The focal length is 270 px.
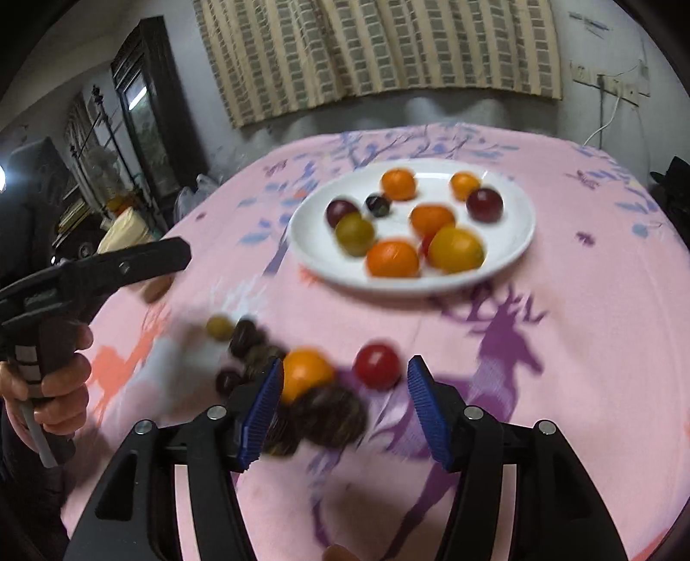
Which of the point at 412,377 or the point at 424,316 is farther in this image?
the point at 424,316

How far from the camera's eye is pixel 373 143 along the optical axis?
49.5cm

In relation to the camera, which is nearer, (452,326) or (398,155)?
(452,326)

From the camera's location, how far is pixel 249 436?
0.069 meters

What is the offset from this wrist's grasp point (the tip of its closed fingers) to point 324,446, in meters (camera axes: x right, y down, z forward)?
(-0.014, 0.050, 0.004)

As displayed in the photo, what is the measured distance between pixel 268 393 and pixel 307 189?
0.371 metres

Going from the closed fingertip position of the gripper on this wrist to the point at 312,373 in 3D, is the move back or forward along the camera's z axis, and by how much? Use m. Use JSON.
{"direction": "forward", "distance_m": 0.020}

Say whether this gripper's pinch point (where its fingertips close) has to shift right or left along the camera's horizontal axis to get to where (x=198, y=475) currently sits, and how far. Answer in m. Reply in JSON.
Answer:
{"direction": "left", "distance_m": 0.038}

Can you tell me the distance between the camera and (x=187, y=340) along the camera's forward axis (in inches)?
9.26

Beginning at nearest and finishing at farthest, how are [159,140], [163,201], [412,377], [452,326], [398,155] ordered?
[412,377], [452,326], [398,155], [159,140], [163,201]

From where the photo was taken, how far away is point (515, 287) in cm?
18.4

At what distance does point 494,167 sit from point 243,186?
1.566ft

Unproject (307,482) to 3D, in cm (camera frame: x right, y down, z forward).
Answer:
(-2.4, 11.3, 12.9)

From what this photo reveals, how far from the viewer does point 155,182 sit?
135.2 cm

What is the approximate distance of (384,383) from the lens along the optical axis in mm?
151

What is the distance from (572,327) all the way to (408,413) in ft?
0.456

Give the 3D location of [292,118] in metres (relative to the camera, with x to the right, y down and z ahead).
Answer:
(-0.250, -0.803, 1.011)

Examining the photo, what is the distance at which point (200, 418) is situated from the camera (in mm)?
69

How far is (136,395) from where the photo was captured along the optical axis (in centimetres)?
19.7

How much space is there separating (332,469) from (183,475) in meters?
0.118

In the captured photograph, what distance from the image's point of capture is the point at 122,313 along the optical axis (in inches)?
12.17

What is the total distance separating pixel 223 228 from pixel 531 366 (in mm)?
428

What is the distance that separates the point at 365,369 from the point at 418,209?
15.1 cm

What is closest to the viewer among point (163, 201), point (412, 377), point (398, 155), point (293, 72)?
point (412, 377)

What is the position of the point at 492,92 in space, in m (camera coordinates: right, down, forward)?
(0.522, -0.719, 0.635)

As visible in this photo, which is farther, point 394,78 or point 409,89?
point 409,89

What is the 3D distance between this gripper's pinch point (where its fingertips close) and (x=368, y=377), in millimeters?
28
